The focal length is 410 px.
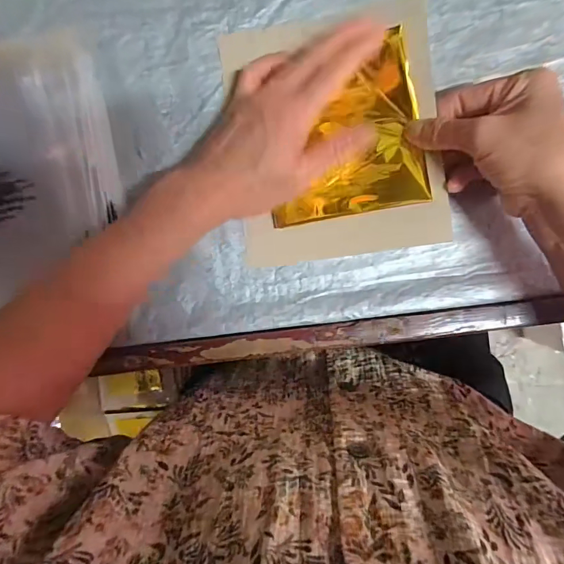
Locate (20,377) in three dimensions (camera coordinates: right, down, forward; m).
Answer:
(-0.178, 0.065, 0.276)

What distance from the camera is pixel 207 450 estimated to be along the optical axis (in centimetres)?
26.7

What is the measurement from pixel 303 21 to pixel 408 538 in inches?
14.51

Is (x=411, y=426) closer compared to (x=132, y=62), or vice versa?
(x=411, y=426)

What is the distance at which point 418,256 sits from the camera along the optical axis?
34.3 centimetres

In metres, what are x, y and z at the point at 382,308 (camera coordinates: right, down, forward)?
(0.082, 0.022, 0.339)

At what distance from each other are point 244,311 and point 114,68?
0.234 m

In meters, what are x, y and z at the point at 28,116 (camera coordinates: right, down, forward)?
(-0.209, -0.137, 0.330)

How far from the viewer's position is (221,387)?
355 mm

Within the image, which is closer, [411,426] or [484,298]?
[411,426]

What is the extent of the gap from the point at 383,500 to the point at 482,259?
21.1cm

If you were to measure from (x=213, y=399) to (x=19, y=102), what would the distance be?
0.291 m

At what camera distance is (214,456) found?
0.260m

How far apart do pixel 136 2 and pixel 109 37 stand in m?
0.038

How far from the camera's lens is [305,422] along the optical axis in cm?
30.3

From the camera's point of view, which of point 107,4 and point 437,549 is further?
point 107,4

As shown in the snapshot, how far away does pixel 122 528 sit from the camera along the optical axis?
0.215m

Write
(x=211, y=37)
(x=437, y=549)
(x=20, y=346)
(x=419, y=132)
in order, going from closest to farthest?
(x=437, y=549)
(x=20, y=346)
(x=419, y=132)
(x=211, y=37)

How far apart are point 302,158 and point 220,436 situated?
0.201m

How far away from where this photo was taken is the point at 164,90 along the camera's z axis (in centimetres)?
34.3

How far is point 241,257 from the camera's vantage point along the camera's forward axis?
34.9 centimetres

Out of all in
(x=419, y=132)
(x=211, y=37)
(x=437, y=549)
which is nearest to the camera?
(x=437, y=549)

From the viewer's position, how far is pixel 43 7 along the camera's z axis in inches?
13.45
